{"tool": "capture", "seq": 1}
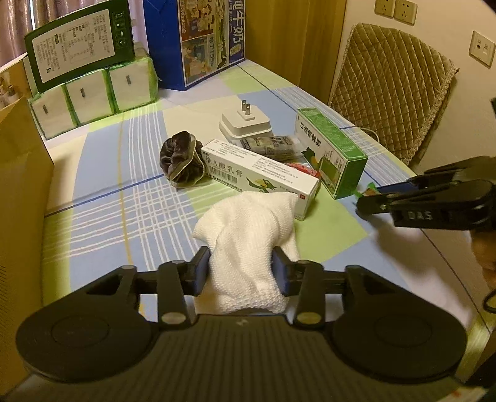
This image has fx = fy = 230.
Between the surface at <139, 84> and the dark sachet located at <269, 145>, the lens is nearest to the dark sachet located at <269, 145>.
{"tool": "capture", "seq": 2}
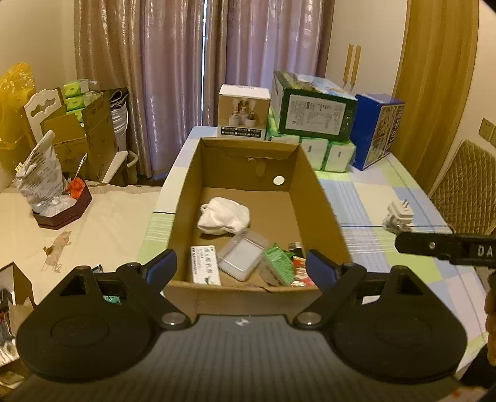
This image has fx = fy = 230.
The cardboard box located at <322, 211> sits 0.34 m from the camera.
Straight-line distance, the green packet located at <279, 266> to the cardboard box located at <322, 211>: 0.11 m.
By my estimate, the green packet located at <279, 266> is 0.32 m from the camera.
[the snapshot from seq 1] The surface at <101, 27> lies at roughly 0.26 m from the camera.
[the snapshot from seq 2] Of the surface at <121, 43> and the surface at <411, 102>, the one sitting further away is the surface at <121, 43>.
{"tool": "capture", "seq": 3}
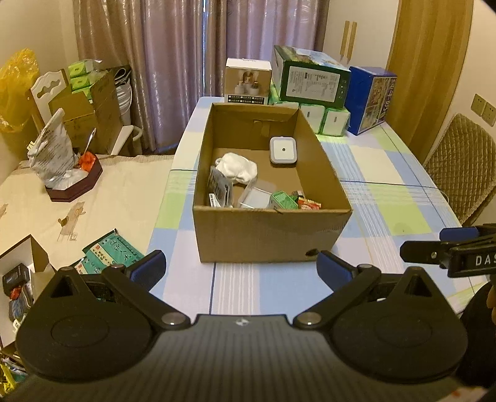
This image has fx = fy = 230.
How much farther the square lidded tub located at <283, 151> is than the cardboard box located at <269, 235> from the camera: 0.23 m.
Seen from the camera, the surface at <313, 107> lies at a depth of 0.63 m.
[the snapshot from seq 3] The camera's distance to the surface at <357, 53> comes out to 0.91 m.
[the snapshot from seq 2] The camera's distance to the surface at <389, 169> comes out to 0.70 m.
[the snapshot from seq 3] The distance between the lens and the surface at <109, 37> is 1.21 m.
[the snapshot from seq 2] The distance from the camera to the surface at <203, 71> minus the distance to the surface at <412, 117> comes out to 0.63 m.
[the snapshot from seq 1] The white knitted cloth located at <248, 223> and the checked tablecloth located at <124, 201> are 0.16 m apart.
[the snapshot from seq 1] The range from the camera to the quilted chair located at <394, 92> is 0.59 m.
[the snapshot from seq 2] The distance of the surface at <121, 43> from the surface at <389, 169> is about 1.72 m.
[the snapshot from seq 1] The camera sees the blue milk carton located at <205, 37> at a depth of 0.41 m.
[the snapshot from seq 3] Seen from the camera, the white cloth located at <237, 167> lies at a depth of 0.48 m.
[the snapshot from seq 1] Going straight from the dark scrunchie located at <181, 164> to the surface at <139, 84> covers 0.25 m.
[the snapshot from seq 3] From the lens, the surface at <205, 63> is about 1.43 m away.
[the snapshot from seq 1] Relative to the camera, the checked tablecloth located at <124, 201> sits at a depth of 0.24 m.
